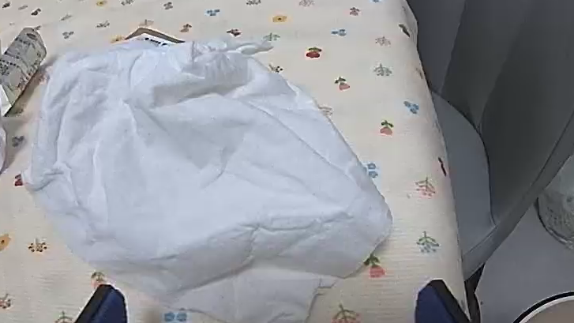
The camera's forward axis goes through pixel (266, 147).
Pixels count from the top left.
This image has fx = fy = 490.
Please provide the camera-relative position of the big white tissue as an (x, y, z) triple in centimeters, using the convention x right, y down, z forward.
(-1.7, 0.1, 13.6)
